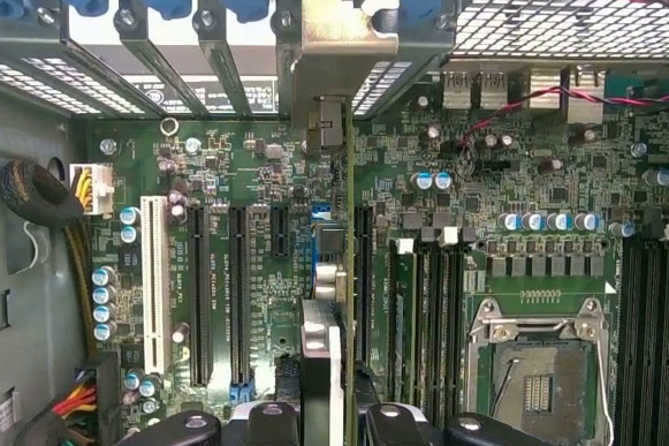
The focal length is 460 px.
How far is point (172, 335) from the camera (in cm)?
22.9
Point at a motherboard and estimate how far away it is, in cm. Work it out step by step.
Position in the image: (493, 229)
Opposite edges: (94, 239), (621, 276)
Apparent size = sqrt((621 - 94)**2 + (276 - 239)**2) = 528 px
True size ~ 27.4 cm
Distance = focal length * true size / apparent size = 460 * 27.4 / 528 = 23.9 cm
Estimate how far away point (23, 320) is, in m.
0.182
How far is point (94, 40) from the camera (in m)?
0.121
